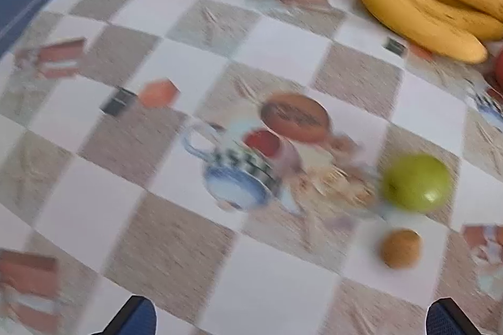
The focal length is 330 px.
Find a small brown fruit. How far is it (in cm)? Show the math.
Location: (402, 244)
Edge pixels: (400, 229), (400, 268)
Span in pixels = 268 - 229 = 39 px
Real span ≈ 2.3 cm
Depth = focal length × real span / span in pixels = 330 × 2.3 / 39 = 19.5 cm
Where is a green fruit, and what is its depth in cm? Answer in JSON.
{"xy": [417, 182], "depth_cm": 18.7}
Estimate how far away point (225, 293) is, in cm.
18.1
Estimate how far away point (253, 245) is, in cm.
19.3
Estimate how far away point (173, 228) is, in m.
0.190
